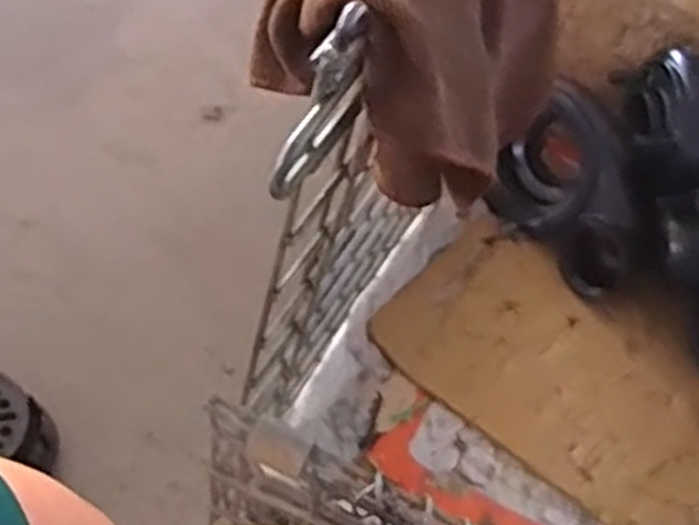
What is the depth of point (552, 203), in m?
0.843
